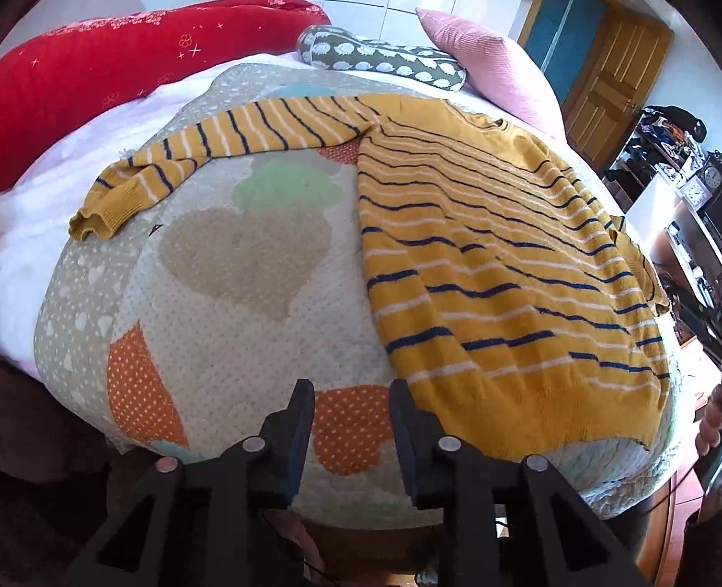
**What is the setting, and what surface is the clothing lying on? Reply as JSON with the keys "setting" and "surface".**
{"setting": "bedroom", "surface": "quilt-covered bed"}

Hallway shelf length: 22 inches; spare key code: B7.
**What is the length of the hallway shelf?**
The hallway shelf is 22 inches long.

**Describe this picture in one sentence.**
A mustard sweater with navy and pale stripes lies spread out on a bed with a heart-patterned quilt, with pillows behind it and two dark gripper fingers in the foreground.

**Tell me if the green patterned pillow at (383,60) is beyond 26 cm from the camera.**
Yes

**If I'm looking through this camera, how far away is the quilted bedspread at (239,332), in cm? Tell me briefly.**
Maybe 15.8 cm.

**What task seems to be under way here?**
Probably folding a sweater

